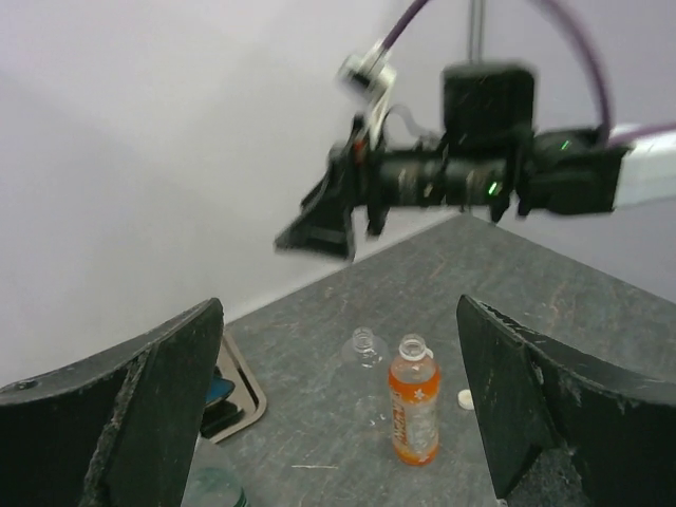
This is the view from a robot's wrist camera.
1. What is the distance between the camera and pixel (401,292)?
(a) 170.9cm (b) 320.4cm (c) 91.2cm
c
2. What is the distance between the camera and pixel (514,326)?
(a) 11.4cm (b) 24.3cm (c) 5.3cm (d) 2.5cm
a
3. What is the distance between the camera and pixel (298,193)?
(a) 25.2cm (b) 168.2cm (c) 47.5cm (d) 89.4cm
d
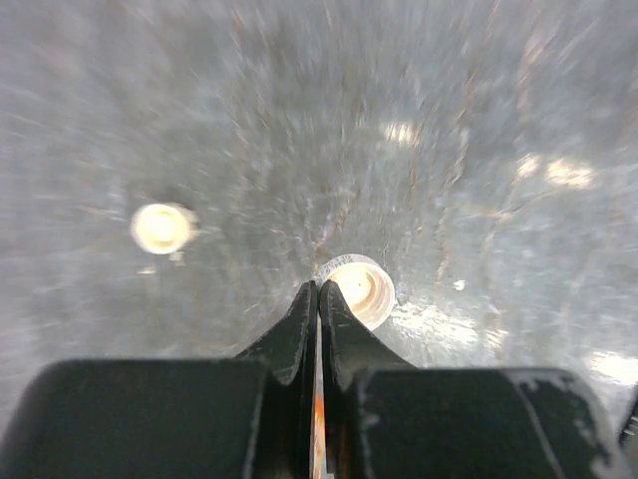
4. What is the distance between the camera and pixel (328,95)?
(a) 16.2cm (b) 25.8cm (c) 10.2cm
b
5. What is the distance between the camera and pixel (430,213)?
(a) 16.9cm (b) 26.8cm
b
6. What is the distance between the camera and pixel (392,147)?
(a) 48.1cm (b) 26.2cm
b
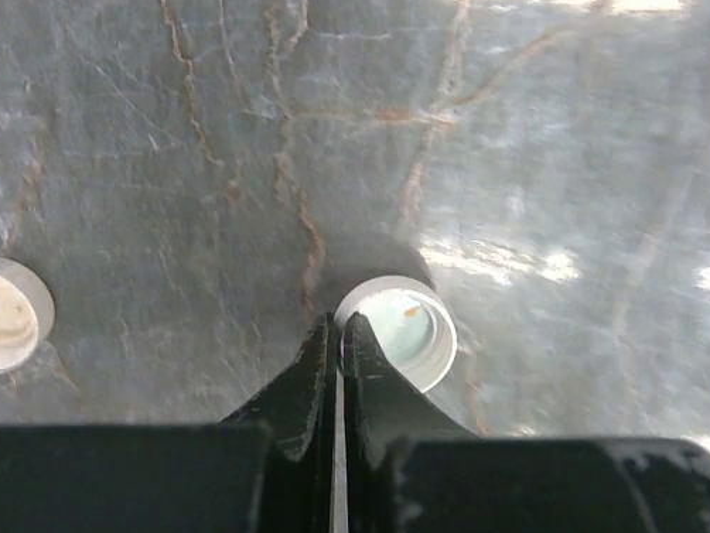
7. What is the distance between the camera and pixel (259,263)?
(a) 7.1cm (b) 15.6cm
b
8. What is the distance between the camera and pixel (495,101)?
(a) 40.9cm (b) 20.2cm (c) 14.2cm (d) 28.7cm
c
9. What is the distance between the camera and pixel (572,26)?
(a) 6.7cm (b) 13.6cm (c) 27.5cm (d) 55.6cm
b
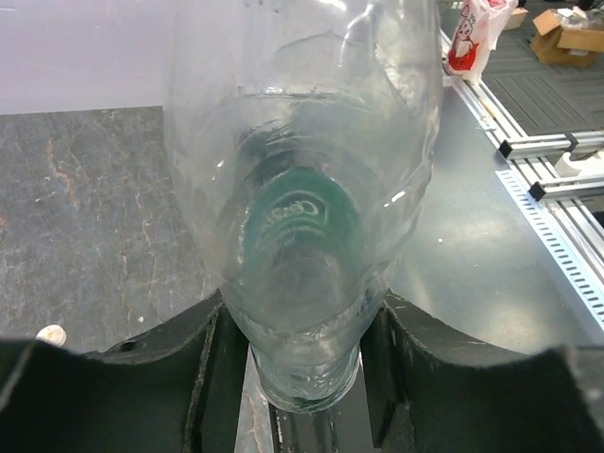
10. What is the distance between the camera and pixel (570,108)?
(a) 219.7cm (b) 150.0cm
a
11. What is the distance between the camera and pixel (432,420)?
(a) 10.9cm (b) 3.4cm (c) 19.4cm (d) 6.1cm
d
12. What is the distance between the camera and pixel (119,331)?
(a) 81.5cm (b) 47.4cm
b
